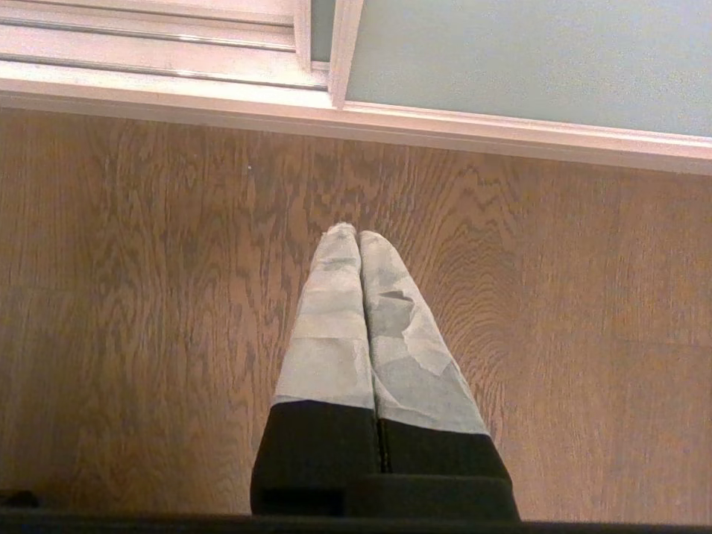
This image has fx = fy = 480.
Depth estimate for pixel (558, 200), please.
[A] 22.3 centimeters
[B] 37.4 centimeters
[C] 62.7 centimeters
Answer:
[C] 62.7 centimeters
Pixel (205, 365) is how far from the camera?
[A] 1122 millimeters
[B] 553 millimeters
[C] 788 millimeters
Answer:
[B] 553 millimeters
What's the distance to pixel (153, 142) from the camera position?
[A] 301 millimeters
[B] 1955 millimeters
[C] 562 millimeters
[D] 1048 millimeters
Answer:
[C] 562 millimeters
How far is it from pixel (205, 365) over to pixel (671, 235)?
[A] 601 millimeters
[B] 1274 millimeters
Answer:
[A] 601 millimeters
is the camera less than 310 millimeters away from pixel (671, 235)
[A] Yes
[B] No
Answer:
[B] No
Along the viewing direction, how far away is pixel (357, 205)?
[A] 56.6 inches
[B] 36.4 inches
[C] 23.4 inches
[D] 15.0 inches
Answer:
[C] 23.4 inches
